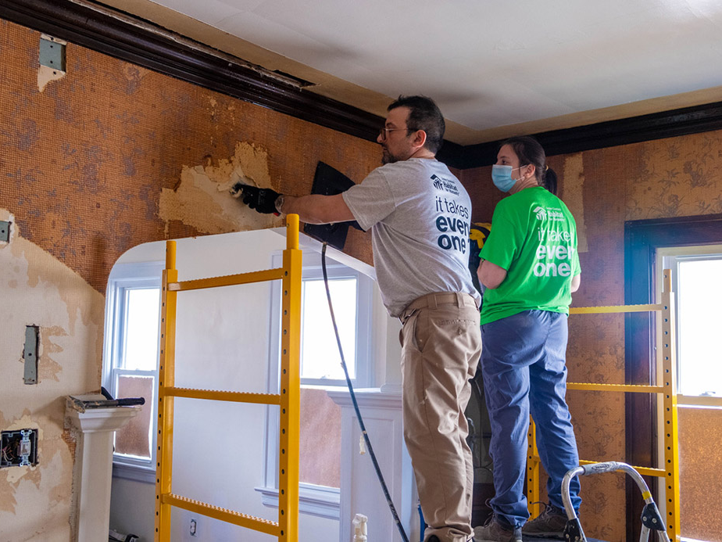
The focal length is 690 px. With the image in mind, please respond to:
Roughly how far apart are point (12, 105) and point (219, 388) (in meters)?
3.05

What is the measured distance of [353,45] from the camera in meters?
2.67

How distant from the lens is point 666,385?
2919mm

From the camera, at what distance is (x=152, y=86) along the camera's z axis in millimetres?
2541

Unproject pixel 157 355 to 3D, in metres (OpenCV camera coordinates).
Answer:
(-1.62, 0.67, 5.49)

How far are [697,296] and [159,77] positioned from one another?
2.74 meters

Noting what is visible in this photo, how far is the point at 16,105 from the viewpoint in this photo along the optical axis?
217 cm

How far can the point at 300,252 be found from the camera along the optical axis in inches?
82.8

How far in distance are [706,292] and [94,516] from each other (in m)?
2.94

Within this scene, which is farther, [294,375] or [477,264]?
[477,264]

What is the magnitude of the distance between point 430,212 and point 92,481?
56.3 inches

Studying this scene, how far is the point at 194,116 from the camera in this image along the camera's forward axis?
267 centimetres

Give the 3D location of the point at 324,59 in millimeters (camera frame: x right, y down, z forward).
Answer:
(-148, -865, 2803)

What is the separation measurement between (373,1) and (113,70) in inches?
37.2

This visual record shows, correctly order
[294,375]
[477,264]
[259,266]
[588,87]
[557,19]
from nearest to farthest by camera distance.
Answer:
1. [294,375]
2. [557,19]
3. [588,87]
4. [477,264]
5. [259,266]

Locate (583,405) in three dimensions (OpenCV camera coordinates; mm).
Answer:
(1194, 722, 3665)

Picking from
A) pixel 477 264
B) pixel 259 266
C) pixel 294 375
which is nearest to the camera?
pixel 294 375

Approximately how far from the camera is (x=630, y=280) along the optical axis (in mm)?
3563

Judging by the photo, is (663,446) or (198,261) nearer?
(663,446)

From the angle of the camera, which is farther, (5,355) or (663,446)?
(663,446)

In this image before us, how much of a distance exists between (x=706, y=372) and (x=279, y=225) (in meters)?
2.22

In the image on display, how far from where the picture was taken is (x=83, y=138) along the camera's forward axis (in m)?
2.34

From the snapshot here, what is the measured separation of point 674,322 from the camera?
303 cm
